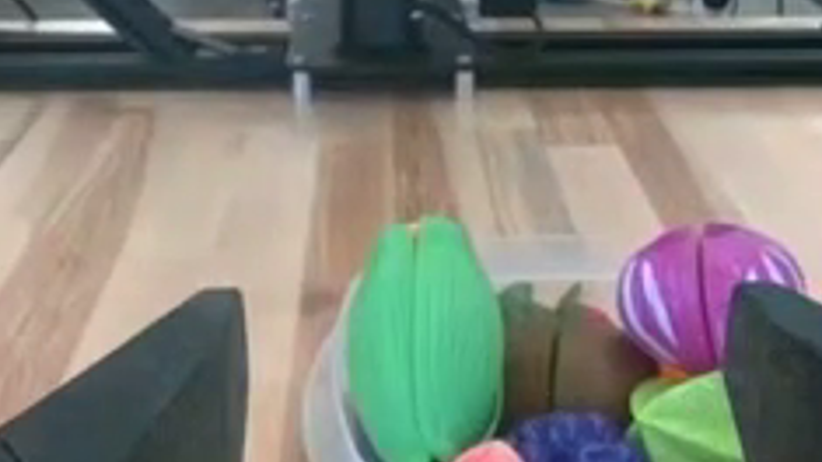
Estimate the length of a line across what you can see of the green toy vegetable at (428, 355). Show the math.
Actual size ~ 4.6 cm
Edge pixels: (348, 355), (501, 355)
Apparent size = 501 - 348 = 153 px
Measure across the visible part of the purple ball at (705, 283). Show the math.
Actual size ~ 4.9 cm
Edge pixels: (637, 344), (760, 235)
Apparent size = sqrt((760 - 637)**2 + (344 - 235)**2) = 164 px
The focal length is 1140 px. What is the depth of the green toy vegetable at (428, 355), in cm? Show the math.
Distance from the camera = focal length * actual size / apparent size = 1140 * 4.6 / 153 = 34.3 cm
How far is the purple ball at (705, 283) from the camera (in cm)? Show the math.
Distance from the camera = focal length * actual size / apparent size = 1140 * 4.9 / 164 = 34.1 cm
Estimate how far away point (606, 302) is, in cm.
40.8
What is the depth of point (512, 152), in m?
0.657
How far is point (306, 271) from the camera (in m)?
0.518
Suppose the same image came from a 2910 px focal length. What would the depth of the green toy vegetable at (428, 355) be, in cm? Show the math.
Distance from the camera = focal length * actual size / apparent size = 2910 * 4.6 / 153 = 87.5 cm
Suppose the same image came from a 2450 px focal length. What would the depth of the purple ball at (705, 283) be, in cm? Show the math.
Distance from the camera = focal length * actual size / apparent size = 2450 * 4.9 / 164 = 73.2 cm
